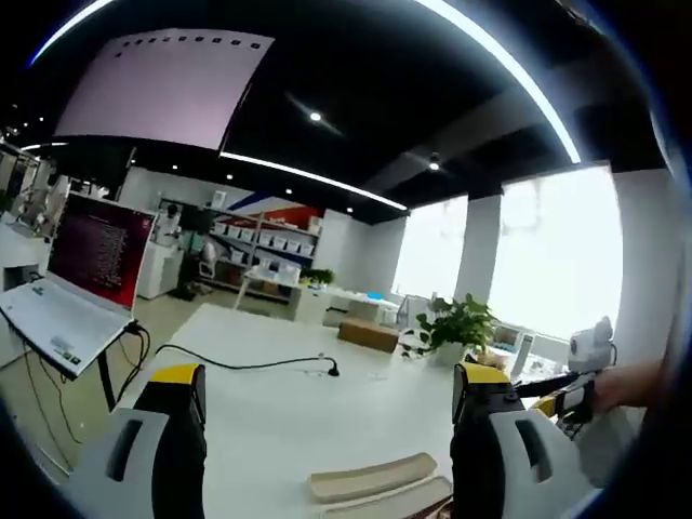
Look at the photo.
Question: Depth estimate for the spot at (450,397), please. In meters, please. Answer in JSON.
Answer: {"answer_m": 0.621}

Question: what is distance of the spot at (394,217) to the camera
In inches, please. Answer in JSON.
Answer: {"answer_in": 257.0}

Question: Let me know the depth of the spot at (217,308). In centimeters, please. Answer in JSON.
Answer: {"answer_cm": 107.5}

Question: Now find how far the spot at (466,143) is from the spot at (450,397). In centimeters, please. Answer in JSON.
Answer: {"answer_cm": 345.2}

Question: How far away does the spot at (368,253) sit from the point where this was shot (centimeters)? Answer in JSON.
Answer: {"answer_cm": 716.2}

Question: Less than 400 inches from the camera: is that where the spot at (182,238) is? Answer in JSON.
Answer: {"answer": true}

